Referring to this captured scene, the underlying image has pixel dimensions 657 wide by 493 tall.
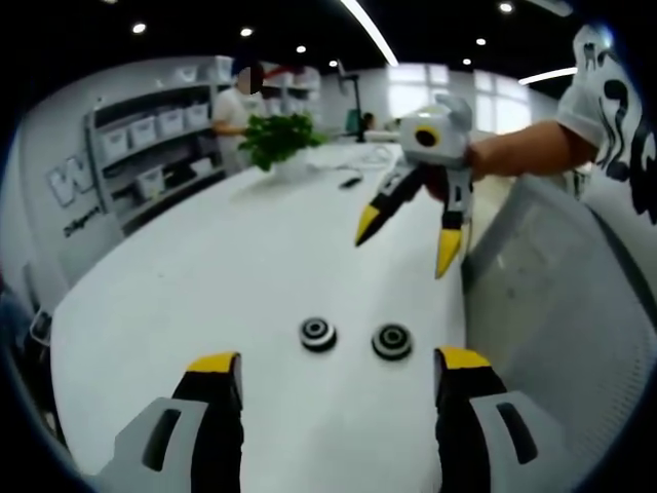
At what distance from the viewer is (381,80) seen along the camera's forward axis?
3488 millimetres

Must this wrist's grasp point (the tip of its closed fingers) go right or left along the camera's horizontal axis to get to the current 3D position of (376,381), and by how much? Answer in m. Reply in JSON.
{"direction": "right", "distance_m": 0.040}

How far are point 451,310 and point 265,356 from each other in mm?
242

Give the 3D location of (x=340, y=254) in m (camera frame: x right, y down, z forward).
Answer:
(0.011, 0.004, 0.386)

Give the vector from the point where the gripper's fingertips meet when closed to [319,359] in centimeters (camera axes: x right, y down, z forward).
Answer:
(-1.9, 6.1, 10.4)

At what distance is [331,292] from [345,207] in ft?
1.006

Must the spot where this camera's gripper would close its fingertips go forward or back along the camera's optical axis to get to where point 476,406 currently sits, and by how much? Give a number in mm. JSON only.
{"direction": "back", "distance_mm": 64}

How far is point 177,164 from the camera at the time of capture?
1.856 metres

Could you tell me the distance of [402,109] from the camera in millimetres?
3658

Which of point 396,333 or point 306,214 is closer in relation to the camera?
point 396,333

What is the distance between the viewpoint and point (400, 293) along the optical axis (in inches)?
11.51

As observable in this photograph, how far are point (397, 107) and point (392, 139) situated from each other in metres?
1.533

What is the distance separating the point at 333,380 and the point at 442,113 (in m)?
0.296

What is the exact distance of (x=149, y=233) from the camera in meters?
0.634

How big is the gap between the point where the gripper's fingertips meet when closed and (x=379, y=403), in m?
0.111

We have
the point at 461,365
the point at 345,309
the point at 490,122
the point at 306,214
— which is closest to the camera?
the point at 461,365

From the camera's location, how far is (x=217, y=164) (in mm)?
2397

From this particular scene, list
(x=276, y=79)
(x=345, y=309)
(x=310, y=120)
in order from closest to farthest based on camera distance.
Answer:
(x=345, y=309)
(x=310, y=120)
(x=276, y=79)

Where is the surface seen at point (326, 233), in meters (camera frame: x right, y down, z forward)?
(-0.015, -0.038, 0.452)

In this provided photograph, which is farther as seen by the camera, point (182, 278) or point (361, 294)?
point (182, 278)

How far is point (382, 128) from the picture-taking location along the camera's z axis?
397.9 centimetres

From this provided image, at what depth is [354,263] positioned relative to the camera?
1.179 feet

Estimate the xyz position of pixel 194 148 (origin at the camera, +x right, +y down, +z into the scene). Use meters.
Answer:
(-1.735, -1.290, 2.082)

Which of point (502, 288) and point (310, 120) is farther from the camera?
point (310, 120)

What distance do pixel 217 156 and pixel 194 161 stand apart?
0.425 m

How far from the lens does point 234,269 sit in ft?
1.242

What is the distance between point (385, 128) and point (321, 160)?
11.251ft
